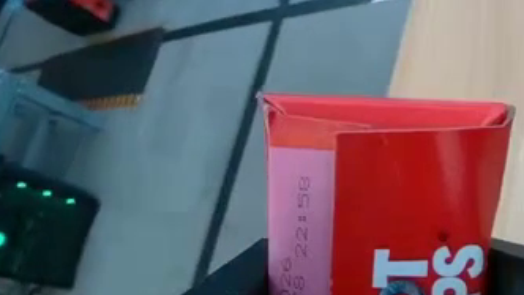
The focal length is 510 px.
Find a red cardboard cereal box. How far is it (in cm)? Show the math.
Pixel: (385, 166)
Opposite edges: (269, 272), (486, 275)
Span in pixels = sqrt((486 - 269)^2 + (275 - 272)^2) = 217 px
Real span: about 3.6 cm
Distance from the camera = focal length * real span / span in pixels = 510 * 3.6 / 217 = 8.5 cm
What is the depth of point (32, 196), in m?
2.345
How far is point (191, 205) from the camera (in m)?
2.098
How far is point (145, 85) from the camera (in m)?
2.663
